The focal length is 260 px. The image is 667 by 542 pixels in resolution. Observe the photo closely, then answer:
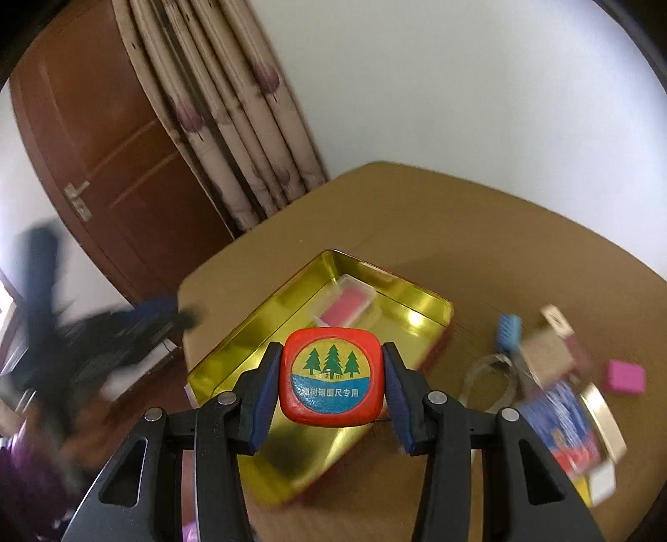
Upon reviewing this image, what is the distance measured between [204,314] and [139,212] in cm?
67.5

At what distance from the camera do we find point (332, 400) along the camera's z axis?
0.094m

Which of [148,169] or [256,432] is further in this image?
[148,169]

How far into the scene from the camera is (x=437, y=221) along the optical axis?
388mm

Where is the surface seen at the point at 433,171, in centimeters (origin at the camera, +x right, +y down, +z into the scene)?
(23.6, -25.4, 51.5)

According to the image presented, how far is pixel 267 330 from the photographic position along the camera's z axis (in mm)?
312

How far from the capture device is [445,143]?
42.7 centimetres

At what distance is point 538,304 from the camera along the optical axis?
0.221 metres

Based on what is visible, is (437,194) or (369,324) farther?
(437,194)

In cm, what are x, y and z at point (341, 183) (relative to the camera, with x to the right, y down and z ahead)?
(3.0, -25.6, 63.0)

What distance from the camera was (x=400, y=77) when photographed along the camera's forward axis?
389mm

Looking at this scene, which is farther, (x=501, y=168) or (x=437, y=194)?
(x=437, y=194)

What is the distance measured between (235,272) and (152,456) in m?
0.465

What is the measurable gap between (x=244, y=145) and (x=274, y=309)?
71.9cm

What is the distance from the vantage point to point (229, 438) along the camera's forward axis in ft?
0.199

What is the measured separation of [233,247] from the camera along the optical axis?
57.0 cm

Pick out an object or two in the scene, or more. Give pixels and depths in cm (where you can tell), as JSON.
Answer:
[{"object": "gold tin", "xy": [267, 334], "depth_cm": 31.3}, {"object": "pink insert", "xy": [348, 307], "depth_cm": 30.4}, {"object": "tan box", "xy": [546, 361]}, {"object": "blue-red pack", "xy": [563, 425]}, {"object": "metal clip", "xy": [492, 375], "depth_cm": 19.6}, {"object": "wooden door", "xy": [104, 138]}]

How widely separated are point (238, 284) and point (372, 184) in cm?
37.4
